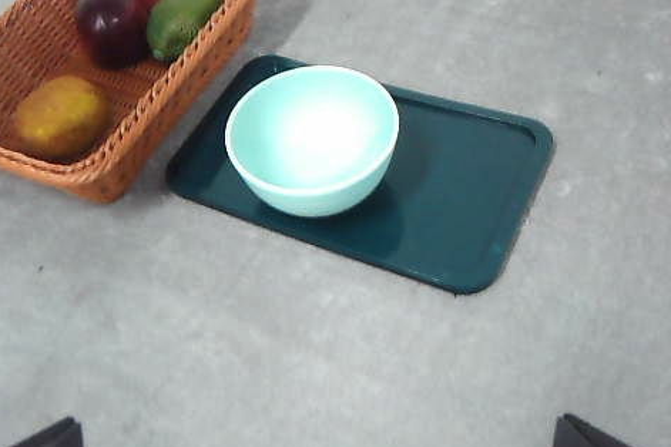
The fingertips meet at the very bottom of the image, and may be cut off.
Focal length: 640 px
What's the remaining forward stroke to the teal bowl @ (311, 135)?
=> 39.3 centimeters.
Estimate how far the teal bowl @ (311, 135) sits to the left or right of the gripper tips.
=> Left: 0.5 centimeters.
